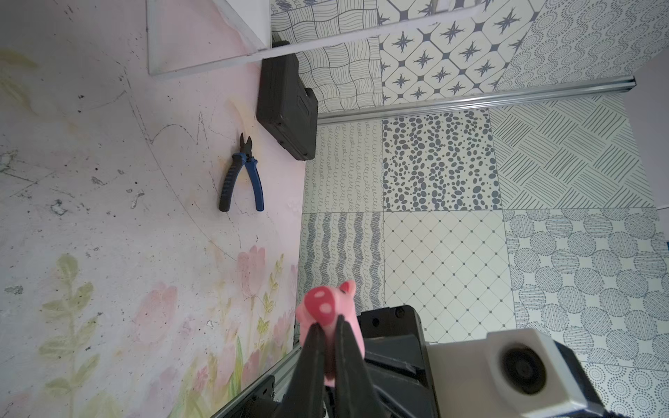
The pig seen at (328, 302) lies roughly 1.4cm from the fingertips.
